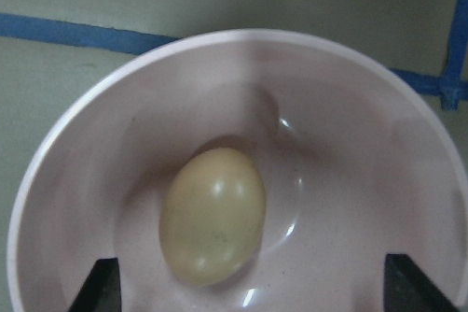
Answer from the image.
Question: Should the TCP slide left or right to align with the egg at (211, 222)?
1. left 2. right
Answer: 1.

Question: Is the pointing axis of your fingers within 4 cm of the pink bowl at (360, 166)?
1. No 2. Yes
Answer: 1.

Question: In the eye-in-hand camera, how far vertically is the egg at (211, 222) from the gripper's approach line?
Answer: 1.6 cm up

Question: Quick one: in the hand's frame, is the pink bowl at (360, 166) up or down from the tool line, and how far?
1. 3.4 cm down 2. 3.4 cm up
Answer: 2.

